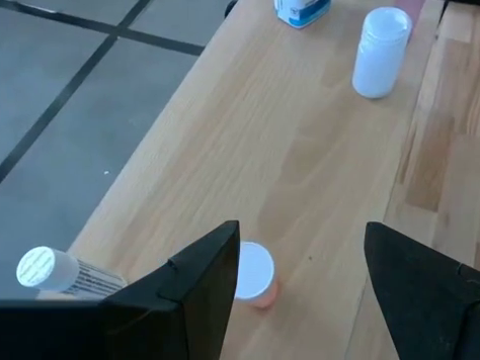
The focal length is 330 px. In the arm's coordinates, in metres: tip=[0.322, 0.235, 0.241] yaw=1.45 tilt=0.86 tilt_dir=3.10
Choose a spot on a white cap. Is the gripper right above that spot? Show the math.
White cap: pixel (252, 284)
Going straight down, the gripper lands at: (312, 294)
Gap right in the image ≈ -0.027 m
Gap up in the image ≈ -0.005 m (measured parallel to the ground, though from here the point appears above the landing spot)
Image right, in the arm's axes = (cos(yaw), sin(yaw)) = (cos(1.45), sin(1.45)) = (0.121, 0.993)
Image up, in the arm's axes = (-sin(yaw), cos(yaw)) = (-0.993, 0.121)
Move = gap right × image right + gap up × image up = -0.027 × (0.121, 0.993) + (-0.005) × (-0.993, 0.121) = (0.002, -0.027) m
Target = tip + move = (0.322, 0.235) + (0.002, -0.027) = (0.324, 0.208) m
Length of the move = √(0.002² + (-0.027)²) = 0.027 m
Lined up (within 0.02 m)? 0.027 ≥ 0.02, so no
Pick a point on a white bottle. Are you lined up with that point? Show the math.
White bottle: pixel (388, 21)
Going straight down, the gripper lands at: (312, 294)
Gap right in the image ≈ 0.062 m
Gap up in the image ≈ 0.172 m
Image right, in the arm's axes = (cos(yaw), sin(yaw)) = (cos(1.45), sin(1.45)) = (0.121, 0.993)
Image up, in the arm's axes = (-sin(yaw), cos(yaw)) = (-0.993, 0.121)
Move = gap right × image right + gap up × image up = 0.062 × (0.121, 0.993) + 0.172 × (-0.993, 0.121) = (-0.163, 0.082) m
Target = tip + move = (0.322, 0.235) + (-0.163, 0.082) = (0.159, 0.317) m
Length of the move = √((-0.163)² + 0.082²) = 0.182 m
Lined up (within 0.02 m)? 0.182 ≥ 0.02, so no
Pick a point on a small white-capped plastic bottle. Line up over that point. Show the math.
Small white-capped plastic bottle: pixel (298, 17)
Going straight down, the gripper lands at: (312, 294)
Gap right in the image ≈ -0.001 m
Gap up in the image ≈ 0.241 m
Image right, in the arm's axes = (cos(yaw), sin(yaw)) = (cos(1.45), sin(1.45)) = (0.121, 0.993)
Image up, in the arm's axes = (-sin(yaw), cos(yaw)) = (-0.993, 0.121)
Move = gap right × image right + gap up × image up = -0.001 × (0.121, 0.993) + 0.241 × (-0.993, 0.121) = (-0.239, 0.028) m
Target = tip + move = (0.322, 0.235) + (-0.239, 0.028) = (0.083, 0.263) m
Length of the move = √((-0.239)² + 0.028²) = 0.241 m
Lined up to begin with (within 0.02 m)? 0.241 ≥ 0.02, so no
